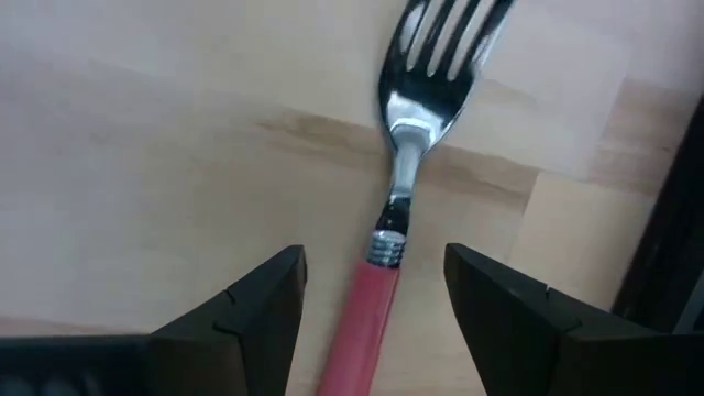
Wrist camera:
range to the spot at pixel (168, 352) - 1.4 in.
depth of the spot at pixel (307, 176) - 4.1 in.
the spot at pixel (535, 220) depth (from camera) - 4.7 in.
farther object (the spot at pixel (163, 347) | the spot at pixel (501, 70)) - The spot at pixel (501, 70).
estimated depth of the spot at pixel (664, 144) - 4.7 in.
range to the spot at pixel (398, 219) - 4.0 in.
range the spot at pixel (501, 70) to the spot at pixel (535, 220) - 2.0 in.
